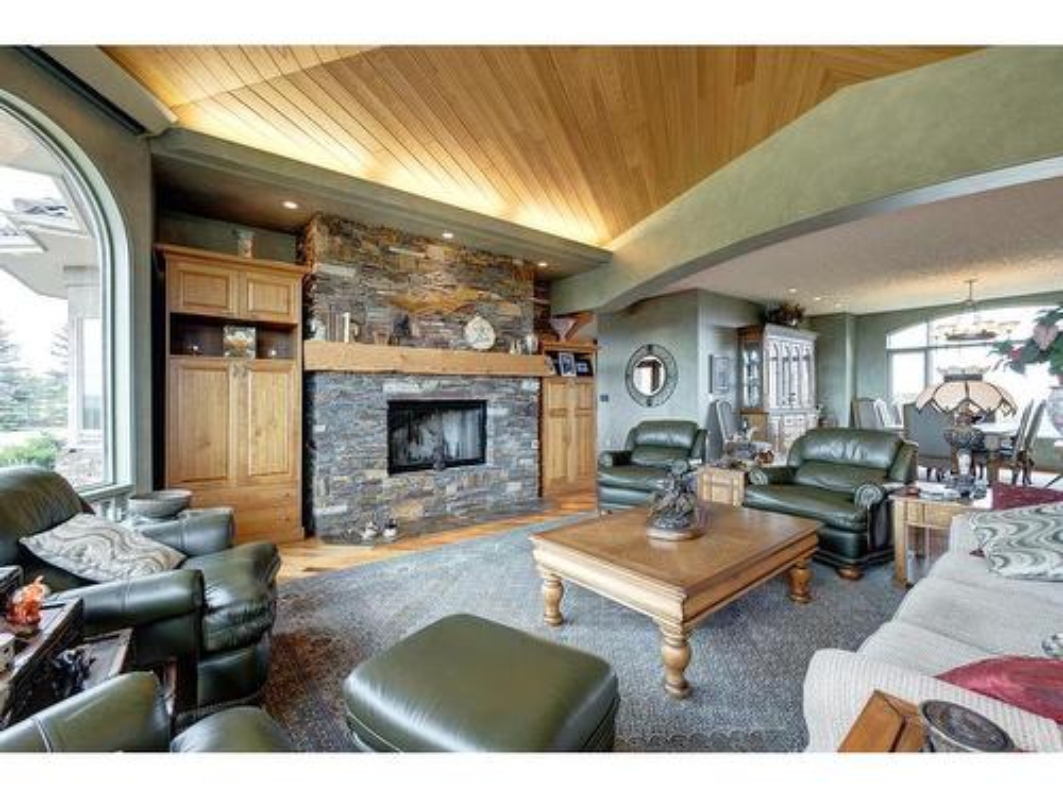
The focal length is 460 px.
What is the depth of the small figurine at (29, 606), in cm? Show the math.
Edge pixels: (39, 576), (20, 635)
Actual size: about 17.1 cm
Size in pixels = sqrt((39 - 20)^2 + (635 - 576)^2) = 62 px
Distance = focal length * actual size / size in pixels = 460 * 17.1 / 62 = 126.9 cm
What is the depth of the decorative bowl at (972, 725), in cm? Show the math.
Edge pixels: (926, 742), (1015, 743)
Actual size: about 13.4 cm
Size in pixels = sqrt((1015 - 926)^2 + (743 - 742)^2) = 89 px
Distance = focal length * actual size / size in pixels = 460 * 13.4 / 89 = 69.3 cm
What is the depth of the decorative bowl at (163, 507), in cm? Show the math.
Edge pixels: (126, 509), (191, 501)
Actual size: about 35.3 cm
Size in pixels = sqrt((191 - 126)^2 + (509 - 501)^2) = 65 px
Distance = focal length * actual size / size in pixels = 460 * 35.3 / 65 = 249.8 cm
